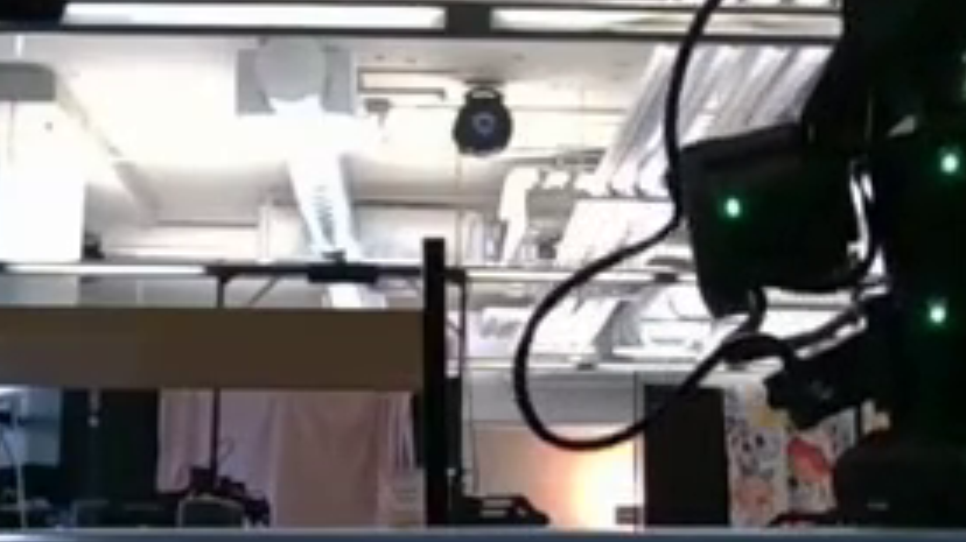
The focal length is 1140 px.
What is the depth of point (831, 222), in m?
0.46
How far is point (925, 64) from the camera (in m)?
0.46
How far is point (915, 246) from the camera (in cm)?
45.9
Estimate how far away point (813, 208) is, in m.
0.46
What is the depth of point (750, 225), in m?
0.47
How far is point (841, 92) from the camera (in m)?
0.45
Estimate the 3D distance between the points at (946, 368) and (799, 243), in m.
0.08
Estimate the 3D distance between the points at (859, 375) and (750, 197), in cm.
9.4
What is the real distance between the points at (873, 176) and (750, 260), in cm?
5.9
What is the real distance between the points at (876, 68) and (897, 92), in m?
0.04
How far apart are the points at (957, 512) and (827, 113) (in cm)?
16.6
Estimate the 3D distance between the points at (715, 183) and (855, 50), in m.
0.07
